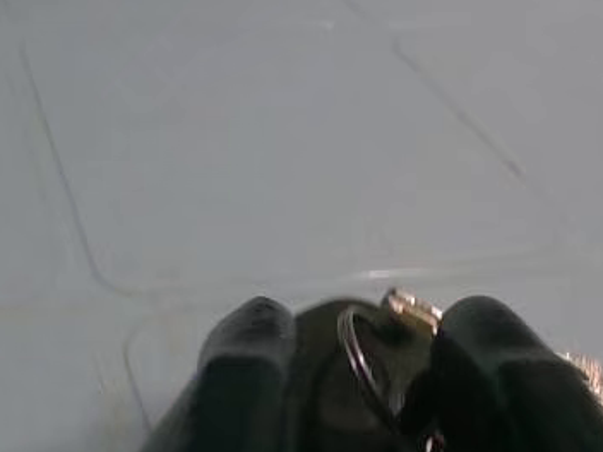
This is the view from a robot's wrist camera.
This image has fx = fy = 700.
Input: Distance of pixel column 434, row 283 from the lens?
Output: 14 centimetres
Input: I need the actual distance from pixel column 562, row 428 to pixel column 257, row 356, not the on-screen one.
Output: 4 centimetres
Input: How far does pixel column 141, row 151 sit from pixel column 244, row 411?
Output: 10 centimetres
